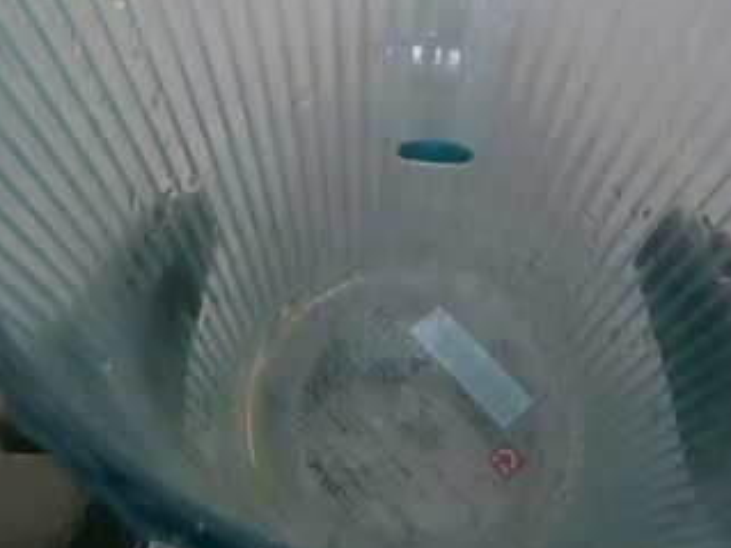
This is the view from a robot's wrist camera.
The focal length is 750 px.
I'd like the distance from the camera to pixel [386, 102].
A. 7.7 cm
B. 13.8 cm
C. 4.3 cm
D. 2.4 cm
B
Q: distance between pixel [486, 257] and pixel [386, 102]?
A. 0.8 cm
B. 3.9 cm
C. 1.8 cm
B
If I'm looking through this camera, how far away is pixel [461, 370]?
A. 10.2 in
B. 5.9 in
B
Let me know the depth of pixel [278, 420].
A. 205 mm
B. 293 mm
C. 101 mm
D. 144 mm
D
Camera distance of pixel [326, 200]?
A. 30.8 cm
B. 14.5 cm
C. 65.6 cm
B
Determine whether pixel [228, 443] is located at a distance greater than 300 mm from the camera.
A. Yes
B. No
B
